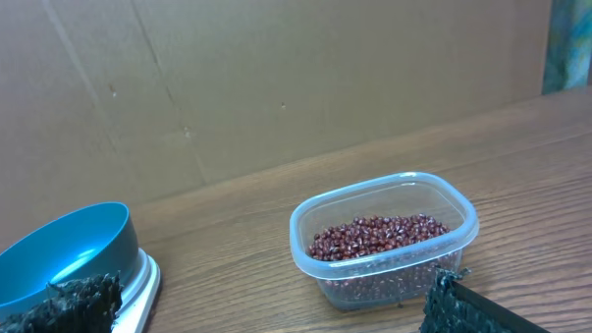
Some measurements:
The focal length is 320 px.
(1) Hey, if I nudge the gripper 10 cm forward, are the fingertips going to end up past the blue bowl at (84, 246)? Yes or no?
Solution: No.
(2) Lateral avoidance of the white scale at (141, 288): which direction should the gripper move?
Solution: Right.
(3) Is 9 cm of forward travel too little to carry the fingertips to the point where they line up with the white scale at (141, 288)? Yes or no?
Solution: Yes.
(4) The blue bowl at (84, 246) to the right of fingertips? Yes or no?
Solution: No.
